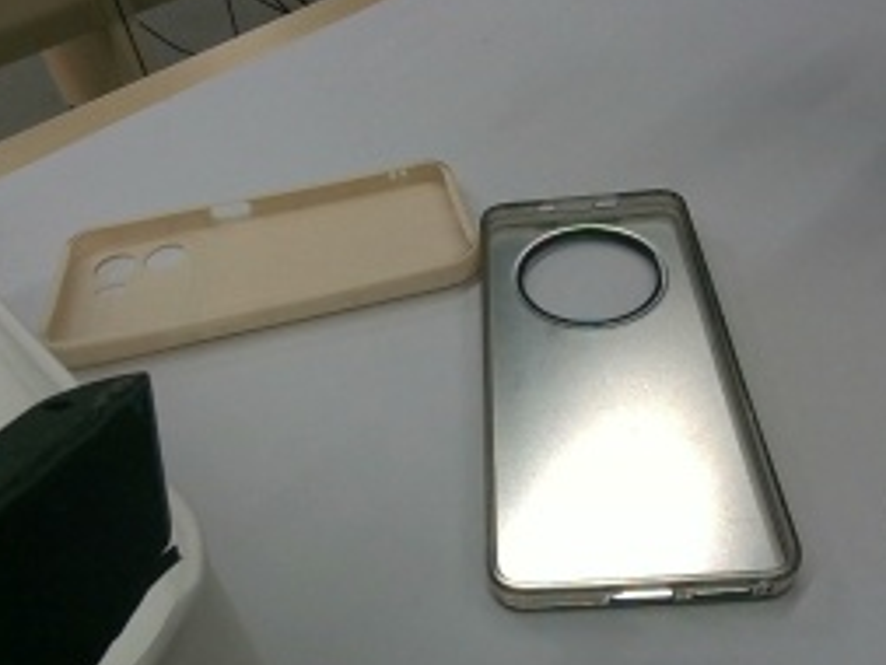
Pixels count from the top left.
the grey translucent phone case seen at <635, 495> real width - 8.1 centimetres
